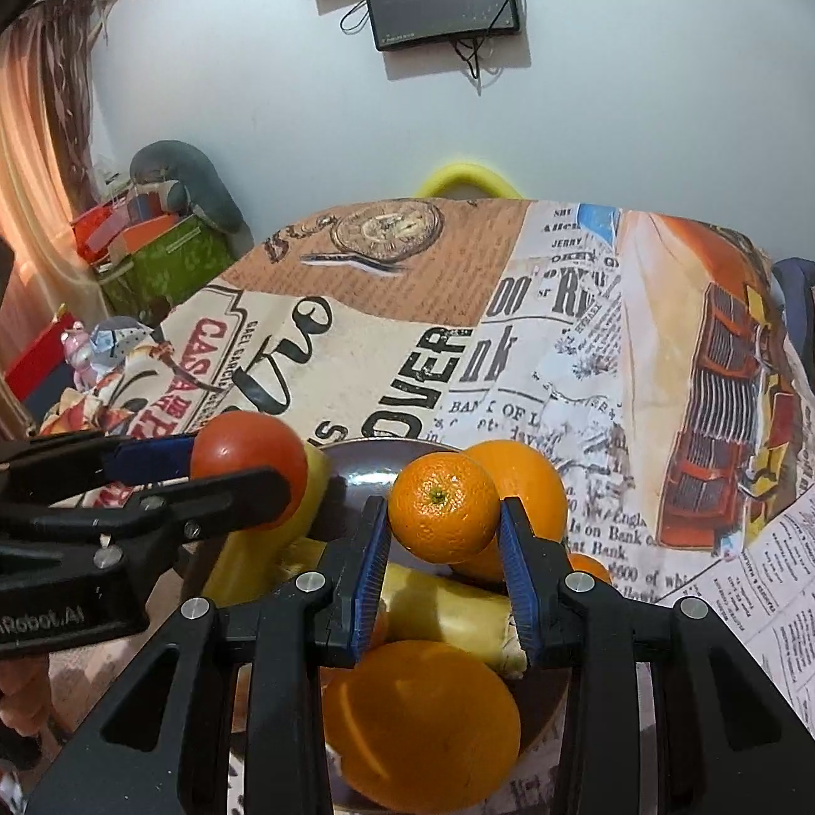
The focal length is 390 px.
Operator: Viewing this image upside down (turned, not mirrored), which side of the small orange at column 442, row 499 is the tomato at column 237, row 439 on, left or right?
1: left
2: right
Robot: 2
Operator: If the image is turned a quarter turn clockwise, does the tomato at column 237, row 439 end up higher or lower than the small orange at column 442, row 499?
1: higher
2: lower
Robot: 1
